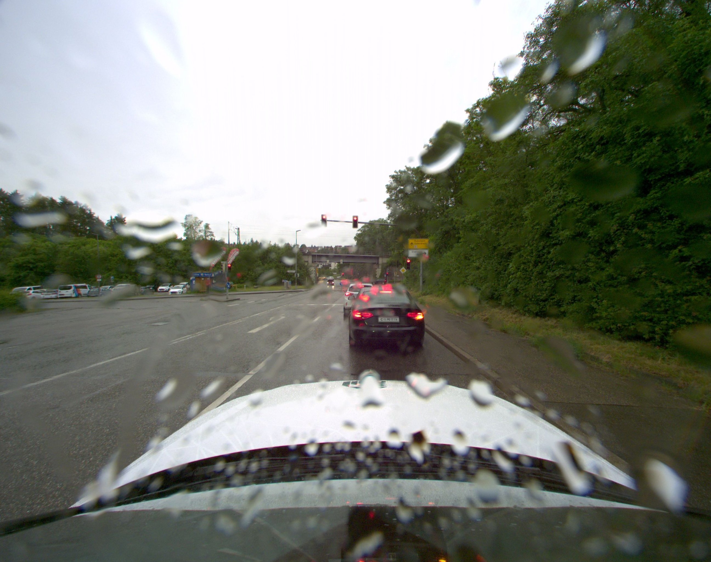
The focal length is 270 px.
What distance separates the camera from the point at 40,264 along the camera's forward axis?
49690 mm

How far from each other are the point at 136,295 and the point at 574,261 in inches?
1830

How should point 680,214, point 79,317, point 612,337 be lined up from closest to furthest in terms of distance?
point 680,214, point 612,337, point 79,317

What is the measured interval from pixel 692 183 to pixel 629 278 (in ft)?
6.79

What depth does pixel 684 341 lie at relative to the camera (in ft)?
14.1

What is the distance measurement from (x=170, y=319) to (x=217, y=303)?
863 centimetres

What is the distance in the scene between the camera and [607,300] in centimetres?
554

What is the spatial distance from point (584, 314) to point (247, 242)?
70080mm

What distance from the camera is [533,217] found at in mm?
8034

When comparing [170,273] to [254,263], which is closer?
[170,273]

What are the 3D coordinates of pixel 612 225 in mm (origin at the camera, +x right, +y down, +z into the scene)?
(4926, -1042, 5199)

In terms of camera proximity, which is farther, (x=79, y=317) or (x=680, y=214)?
(x=79, y=317)

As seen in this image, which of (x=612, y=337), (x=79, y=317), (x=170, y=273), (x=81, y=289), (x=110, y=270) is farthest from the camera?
(x=110, y=270)

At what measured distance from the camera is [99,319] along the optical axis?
12.6 meters

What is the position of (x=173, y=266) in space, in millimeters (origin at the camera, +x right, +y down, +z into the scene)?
(-37972, -2535, 53959)

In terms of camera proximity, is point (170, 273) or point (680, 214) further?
point (170, 273)

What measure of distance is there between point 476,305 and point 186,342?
10059 millimetres

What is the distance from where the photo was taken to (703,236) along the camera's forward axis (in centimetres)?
415

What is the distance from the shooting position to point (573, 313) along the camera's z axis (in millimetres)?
6374

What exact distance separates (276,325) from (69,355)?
15.9 feet

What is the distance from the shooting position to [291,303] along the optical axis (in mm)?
18449

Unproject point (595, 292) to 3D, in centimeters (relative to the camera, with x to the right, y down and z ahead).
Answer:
(521, 28, 589)

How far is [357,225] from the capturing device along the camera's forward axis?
68.7 feet
